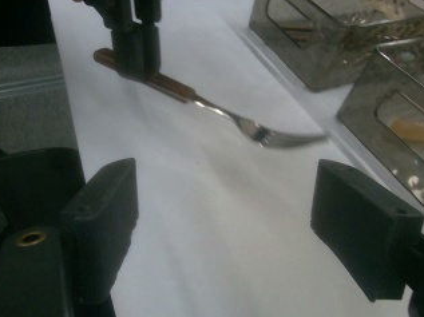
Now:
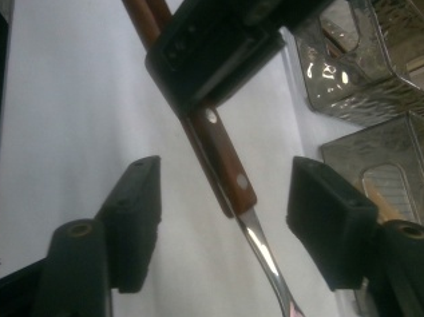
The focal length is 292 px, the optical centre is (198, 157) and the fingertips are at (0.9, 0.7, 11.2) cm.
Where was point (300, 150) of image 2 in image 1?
[316, 127]
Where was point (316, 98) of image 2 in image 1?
[311, 81]
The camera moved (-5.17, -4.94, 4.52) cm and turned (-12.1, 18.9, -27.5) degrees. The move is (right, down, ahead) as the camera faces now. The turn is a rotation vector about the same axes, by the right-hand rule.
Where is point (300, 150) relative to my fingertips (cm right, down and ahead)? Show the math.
Same point in image 1: (316, 127)
Lens distortion: small
With the camera's turn undone = (316, 127) rotated by (12.1, -18.9, 27.5) degrees = (233, 103)
Shift in x = 233 - 300 = -67 px
Pixels from centre = 233 - 198 = 35 px
Depth = (focal length × move right - pixels from centre × move ahead) / shift = (292 × (-5.17) - 35 × 4.52) / (-67) = (-1509.64 - 158.2) / (-67) = -1667.84 / (-67) = 24.9 cm
Right of the camera = (x - centre x) × depth / focal length = (300 - 198) × 24.9 / 292 = 8.7 cm
Down from the camera = (y - centre y) × depth / focal length = (150 - 157) × 24.9 / 292 = -0.6 cm
From the fingertips = (right, down, depth) - fingertips = (8.7, -0.6, 24.9) - (0.9, 0.7, 11.2) = (7.8, -1.3, 13.7) cm
Between the fingers? no
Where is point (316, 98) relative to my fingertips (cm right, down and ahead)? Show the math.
Same point in image 1: (311, 81)
Lens distortion: small
With the camera's turn undone = (311, 81) rotated by (12.1, -18.9, 27.5) degrees = (251, 61)
Shift in x = 251 - 316 = -65 px
Pixels from centre = 251 - 198 = 53 px
Depth = (focal length × move right - pixels from centre × move ahead) / shift = (292 × (-5.17) - 53 × 4.52) / (-65) = (-1509.64 - 239.56) / (-65) = -1749.2 / (-65) = 26.9 cm
Right of the camera = (x - centre x) × depth / focal length = (316 - 198) × 26.9 / 292 = 10.9 cm
Down from the camera = (y - centre y) × depth / focal length = (98 - 157) × 26.9 / 292 = -5.4 cm
From the fingertips = (right, down, depth) - fingertips = (10.9, -5.4, 26.9) - (0.9, 0.7, 11.2) = (10.0, -6.1, 15.7) cm
Between the fingers? no
